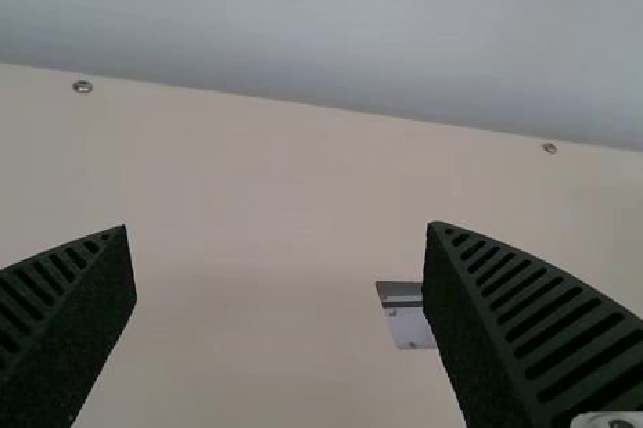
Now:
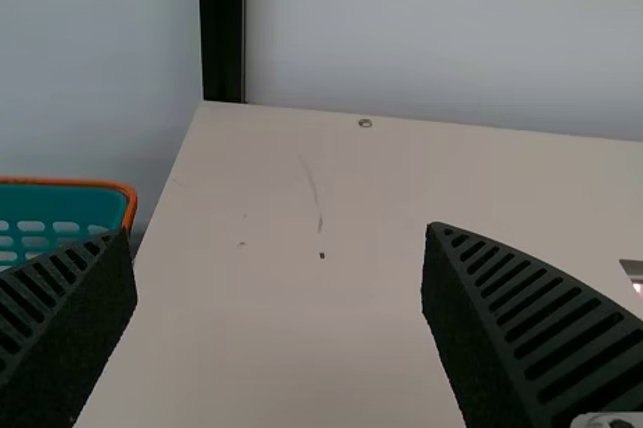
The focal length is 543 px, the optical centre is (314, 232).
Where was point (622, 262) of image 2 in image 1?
[378, 284]
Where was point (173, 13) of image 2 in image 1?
out of view
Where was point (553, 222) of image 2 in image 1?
[305, 233]
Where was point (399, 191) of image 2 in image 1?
[108, 196]
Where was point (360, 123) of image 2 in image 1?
[76, 87]
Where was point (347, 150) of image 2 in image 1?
[45, 132]
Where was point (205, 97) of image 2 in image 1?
out of view
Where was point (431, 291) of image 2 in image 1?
on the gripper
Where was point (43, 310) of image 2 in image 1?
on the gripper
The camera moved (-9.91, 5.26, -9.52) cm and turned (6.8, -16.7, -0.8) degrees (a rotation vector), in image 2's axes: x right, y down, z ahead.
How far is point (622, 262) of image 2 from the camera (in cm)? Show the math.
Same point in image 1: (378, 284)
Lens distortion: small
Corrected for the turn = (378, 284) rotated by (-6.8, 16.7, 0.8) degrees = (551, 360)
Disparity in y = 360 - 262 = 98 px
Pixels from centre = 360 - 232 = 128 px
Depth = (focal length × move down - pixels from centre × move ahead) / disparity = (543 × 5.26 - 128 × (-9.52)) / 98 = (2856.18 - (-1218.56)) / 98 = 4074.74 / 98 = 41.6 cm
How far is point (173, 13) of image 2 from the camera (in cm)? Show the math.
Same point in image 1: out of view, so can't triangulate
Depth ≈ 54.4 cm
